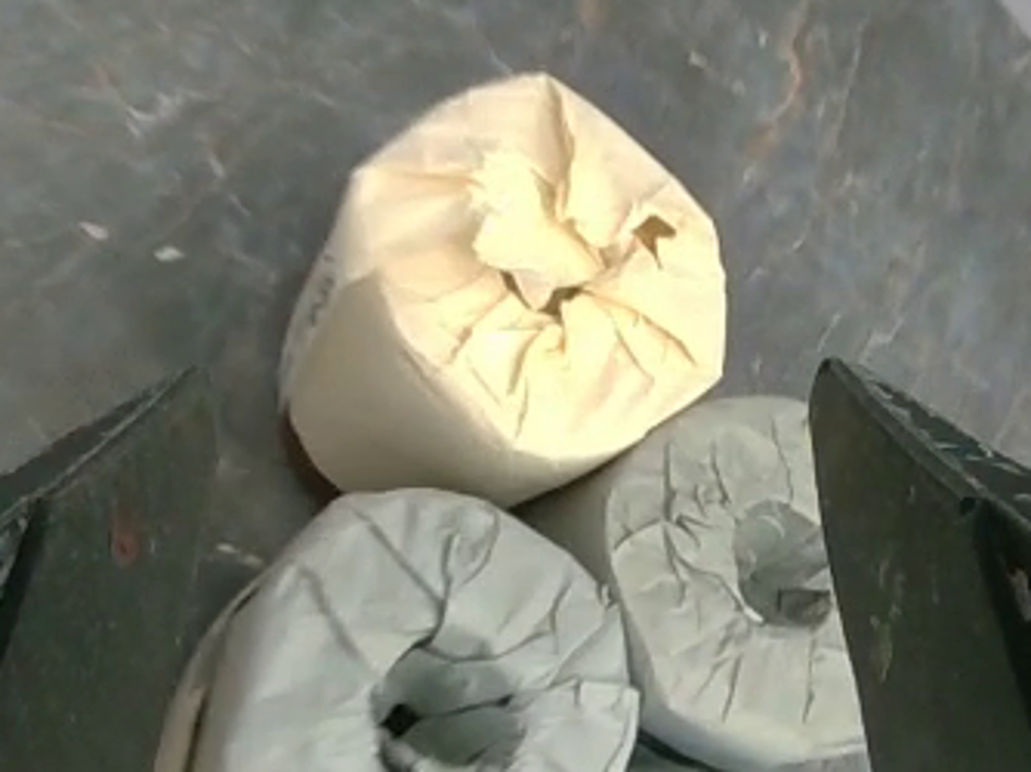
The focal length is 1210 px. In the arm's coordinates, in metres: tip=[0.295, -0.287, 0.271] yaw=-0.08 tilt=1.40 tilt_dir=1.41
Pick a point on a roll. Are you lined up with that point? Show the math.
Roll: at (699, 532)
Going straight down, the gripper lands at: (248, 631)
Gap right in the image ≈ 0.117 m
Gap up in the image ≈ 0.033 m
Image right, in the arm's axes = (cos(yaw), sin(yaw)) = (cos(-0.08), sin(-0.08)) = (0.997, -0.080)
Image up, in the arm's axes = (-sin(yaw), cos(yaw)) = (0.080, 0.997)
Move = gap right · image right + gap up · image up = 0.117 · (0.997, -0.080) + 0.033 · (0.080, 0.997) = (0.119, 0.024) m
Target = tip + move = (0.295, -0.287) + (0.119, 0.024) = (0.414, -0.263) m
Length of the move = √(0.119² + 0.024²) = 0.121 m
Lined up (within 0.02 m)? 0.121 ≥ 0.02, so no
